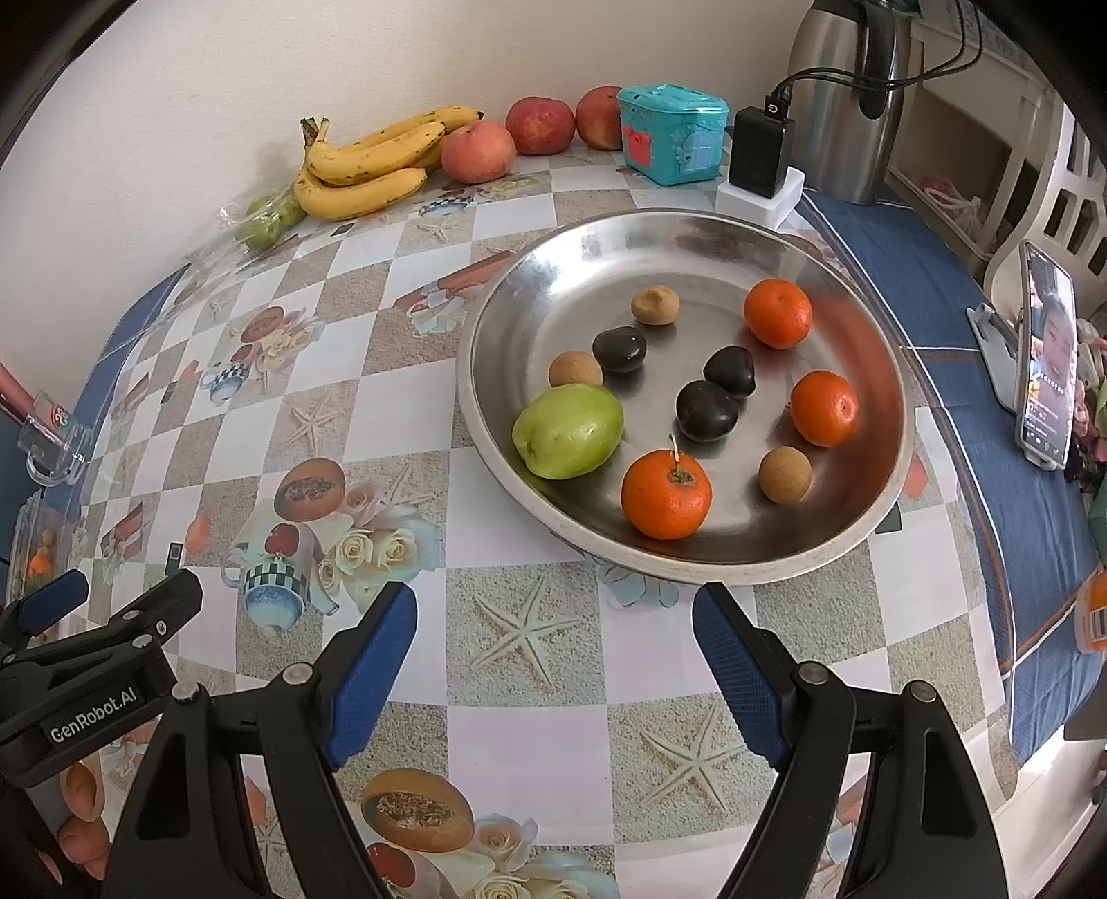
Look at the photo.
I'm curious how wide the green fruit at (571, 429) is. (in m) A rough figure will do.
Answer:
That'd be about 0.05 m.
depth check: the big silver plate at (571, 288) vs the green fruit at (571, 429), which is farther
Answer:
That's the big silver plate.
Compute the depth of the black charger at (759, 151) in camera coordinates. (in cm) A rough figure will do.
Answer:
The black charger at (759, 151) sits about 21 cm away.
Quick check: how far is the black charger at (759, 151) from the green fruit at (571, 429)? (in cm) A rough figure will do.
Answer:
Estimated: 26 cm.
